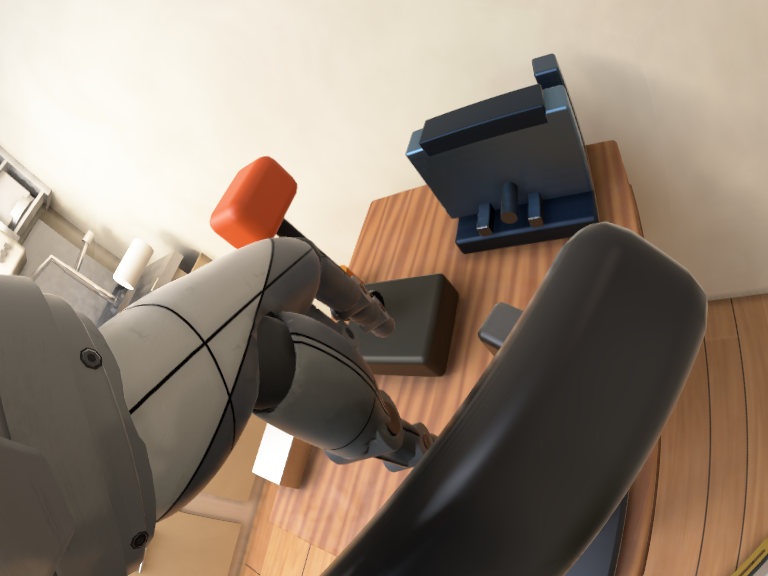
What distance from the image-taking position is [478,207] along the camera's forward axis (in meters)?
0.56

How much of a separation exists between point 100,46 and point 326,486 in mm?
1155

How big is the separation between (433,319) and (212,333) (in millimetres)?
432

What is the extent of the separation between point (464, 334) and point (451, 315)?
0.109ft

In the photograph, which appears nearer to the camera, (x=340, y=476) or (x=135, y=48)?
(x=340, y=476)

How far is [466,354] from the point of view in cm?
50.0

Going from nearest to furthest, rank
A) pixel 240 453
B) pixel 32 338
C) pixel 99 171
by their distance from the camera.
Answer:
pixel 32 338 < pixel 99 171 < pixel 240 453

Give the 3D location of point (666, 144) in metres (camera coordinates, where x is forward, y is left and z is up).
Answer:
(0.566, -0.583, 0.296)

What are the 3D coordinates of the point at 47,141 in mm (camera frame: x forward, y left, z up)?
(999, 1405, 612)

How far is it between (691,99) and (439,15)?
1.639 ft

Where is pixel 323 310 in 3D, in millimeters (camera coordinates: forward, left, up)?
(1741, 288, -107)

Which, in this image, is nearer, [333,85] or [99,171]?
[333,85]

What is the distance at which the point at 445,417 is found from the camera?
46.5 centimetres

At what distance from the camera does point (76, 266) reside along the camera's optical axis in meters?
1.40

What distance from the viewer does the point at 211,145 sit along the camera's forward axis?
91.4 centimetres

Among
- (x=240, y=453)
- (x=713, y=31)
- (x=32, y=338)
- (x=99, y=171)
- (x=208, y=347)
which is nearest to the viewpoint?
(x=32, y=338)

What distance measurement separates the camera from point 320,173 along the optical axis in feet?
3.07

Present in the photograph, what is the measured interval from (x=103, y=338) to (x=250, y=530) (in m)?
1.99

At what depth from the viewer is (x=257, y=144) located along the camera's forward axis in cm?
88.3

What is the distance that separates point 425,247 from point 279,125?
482 millimetres

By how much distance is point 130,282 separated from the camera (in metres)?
1.26

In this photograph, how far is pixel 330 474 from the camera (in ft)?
1.69

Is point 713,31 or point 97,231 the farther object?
point 97,231
